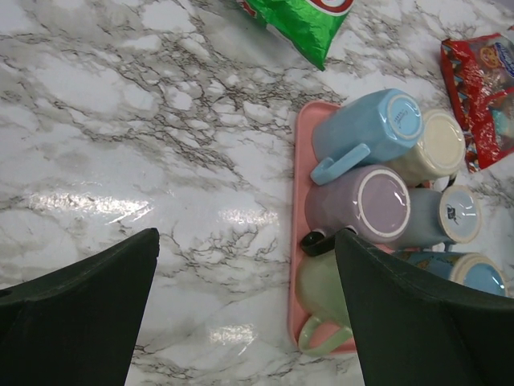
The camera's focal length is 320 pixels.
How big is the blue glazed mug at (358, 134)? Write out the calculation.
Actual span: about 12.4 cm
Opposite edges: (314, 151), (420, 112)
Apparent span = sqrt((420 - 314)^2 + (151 - 112)^2) = 113 px
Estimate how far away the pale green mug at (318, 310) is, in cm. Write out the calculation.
Actual span: about 9.9 cm
Opposite edges: (307, 257), (328, 353)
Apparent span = sqrt((328 - 307)^2 + (353 - 257)^2) = 98 px
Depth = focal length * actual span / apparent span = 320 * 9.9 / 98 = 32.3 cm
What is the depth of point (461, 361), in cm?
6.1
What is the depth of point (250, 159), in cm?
36.9
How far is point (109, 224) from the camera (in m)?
0.305
